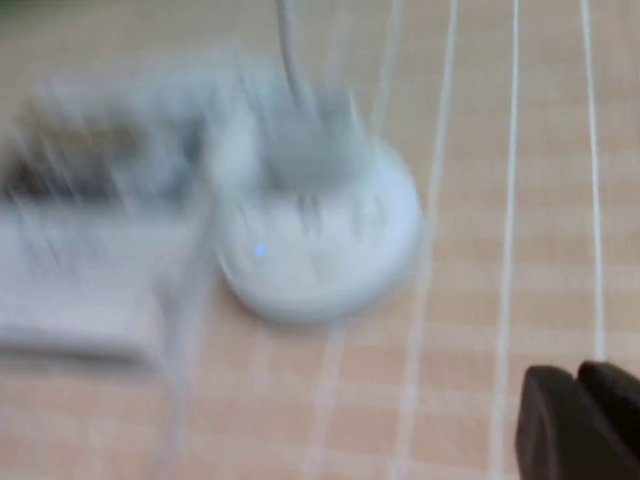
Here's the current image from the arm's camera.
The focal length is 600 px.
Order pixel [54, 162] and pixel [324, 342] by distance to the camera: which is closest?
pixel [324, 342]
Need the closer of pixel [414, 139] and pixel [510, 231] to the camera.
pixel [510, 231]
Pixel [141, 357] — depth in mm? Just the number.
384
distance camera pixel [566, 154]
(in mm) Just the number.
398
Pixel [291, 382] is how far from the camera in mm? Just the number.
353
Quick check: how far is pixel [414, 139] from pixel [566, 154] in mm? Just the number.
108
